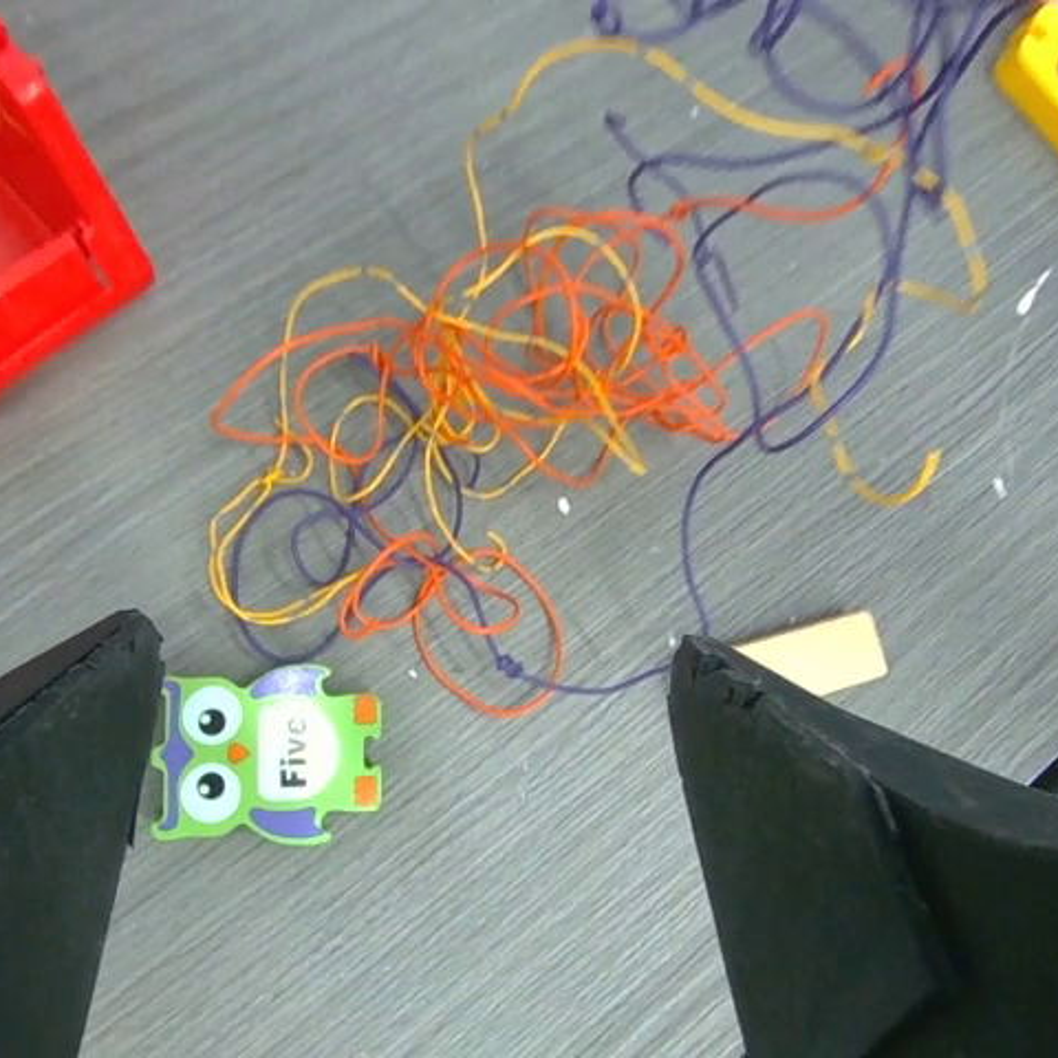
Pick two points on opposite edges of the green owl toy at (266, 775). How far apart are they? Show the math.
Real size ~ 4.8 cm
Edge pixels: (266, 675), (266, 836)
Size in the image = 836 - 675 = 161 px
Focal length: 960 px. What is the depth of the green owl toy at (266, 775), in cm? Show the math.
Depth = focal length * real size / size in the image = 960 * 4.8 / 161 = 28.6 cm
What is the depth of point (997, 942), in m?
0.064
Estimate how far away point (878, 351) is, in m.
0.381
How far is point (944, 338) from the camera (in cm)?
38.8
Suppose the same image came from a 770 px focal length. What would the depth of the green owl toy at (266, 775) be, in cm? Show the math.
Depth = focal length * real size / size in the image = 770 * 4.8 / 161 = 23.0 cm
